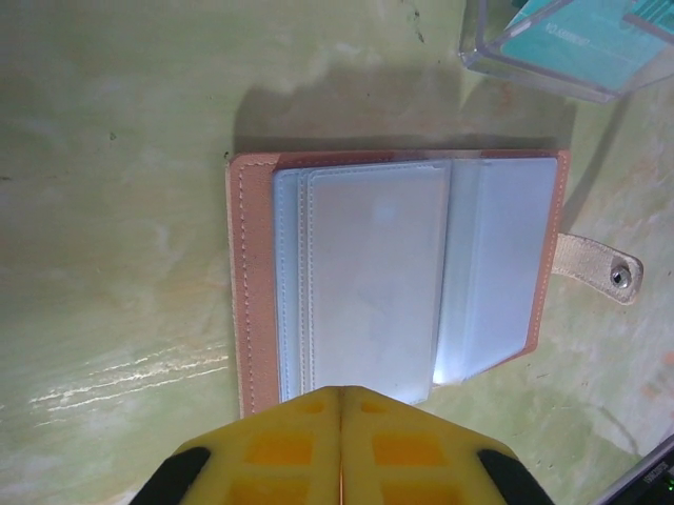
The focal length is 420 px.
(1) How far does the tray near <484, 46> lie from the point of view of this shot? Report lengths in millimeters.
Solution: 150 mm
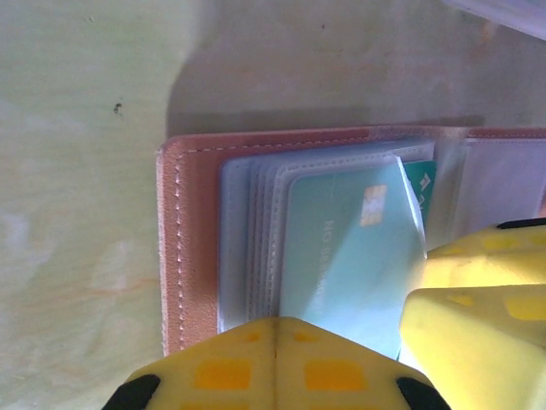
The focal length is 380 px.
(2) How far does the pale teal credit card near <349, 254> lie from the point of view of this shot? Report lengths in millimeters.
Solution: 99 mm
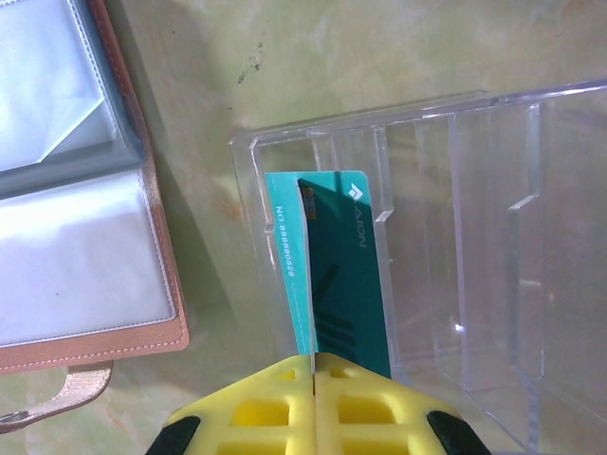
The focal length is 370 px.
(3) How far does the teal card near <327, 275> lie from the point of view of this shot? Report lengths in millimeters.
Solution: 117 mm
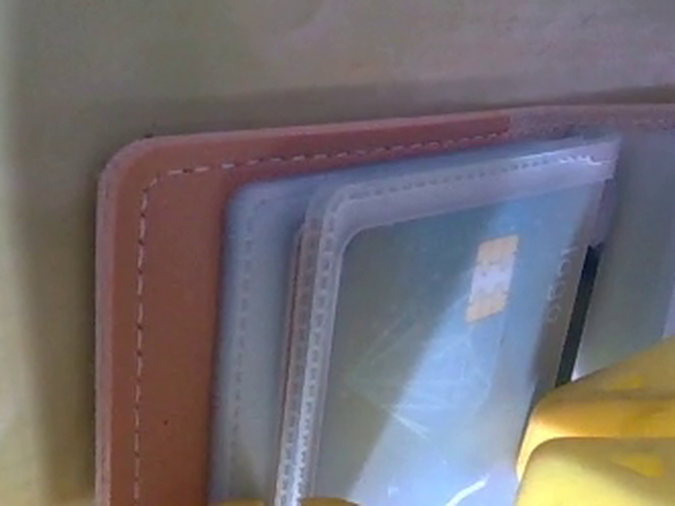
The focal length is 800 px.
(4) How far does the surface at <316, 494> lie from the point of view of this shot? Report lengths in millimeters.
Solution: 93 mm
